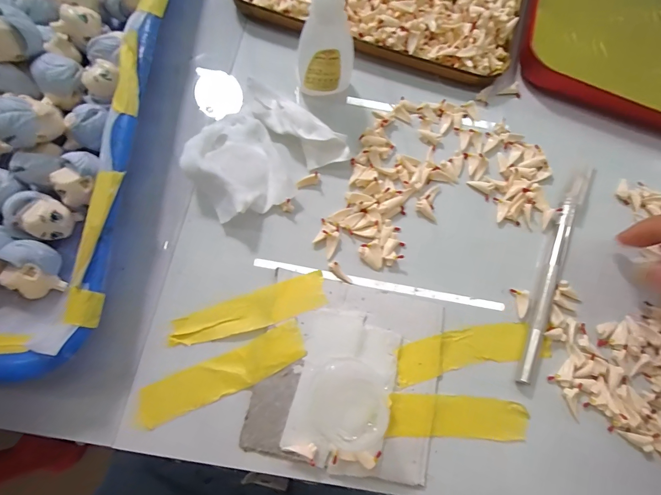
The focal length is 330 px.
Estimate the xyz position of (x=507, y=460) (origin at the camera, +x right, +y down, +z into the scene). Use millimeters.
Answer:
(91, 110, 169)

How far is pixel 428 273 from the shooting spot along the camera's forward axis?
0.192 meters

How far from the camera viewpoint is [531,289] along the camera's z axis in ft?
0.628

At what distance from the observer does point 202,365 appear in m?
0.169

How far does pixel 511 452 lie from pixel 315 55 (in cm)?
23.9

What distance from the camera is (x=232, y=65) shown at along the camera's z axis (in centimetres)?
21.7

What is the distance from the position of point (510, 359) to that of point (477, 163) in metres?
0.118

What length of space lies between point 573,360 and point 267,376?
0.545 ft

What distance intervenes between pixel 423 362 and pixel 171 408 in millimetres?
131

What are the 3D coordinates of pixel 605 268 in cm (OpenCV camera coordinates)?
(17.1, 1.3, 20.4)

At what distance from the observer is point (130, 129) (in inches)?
6.89

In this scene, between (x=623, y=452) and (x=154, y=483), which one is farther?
(x=154, y=483)

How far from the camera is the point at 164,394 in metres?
0.165

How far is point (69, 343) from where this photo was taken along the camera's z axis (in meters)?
0.140

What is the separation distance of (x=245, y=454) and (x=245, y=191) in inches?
5.26

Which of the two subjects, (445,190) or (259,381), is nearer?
(259,381)

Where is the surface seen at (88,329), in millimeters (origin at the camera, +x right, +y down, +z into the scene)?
(-108, 36, 146)

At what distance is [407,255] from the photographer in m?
0.193

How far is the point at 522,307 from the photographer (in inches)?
7.36

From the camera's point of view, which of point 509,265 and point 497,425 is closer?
point 497,425

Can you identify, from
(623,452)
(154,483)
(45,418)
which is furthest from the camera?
(154,483)

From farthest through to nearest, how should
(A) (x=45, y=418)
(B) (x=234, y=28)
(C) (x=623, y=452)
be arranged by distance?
(B) (x=234, y=28) > (C) (x=623, y=452) > (A) (x=45, y=418)

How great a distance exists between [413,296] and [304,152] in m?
0.106
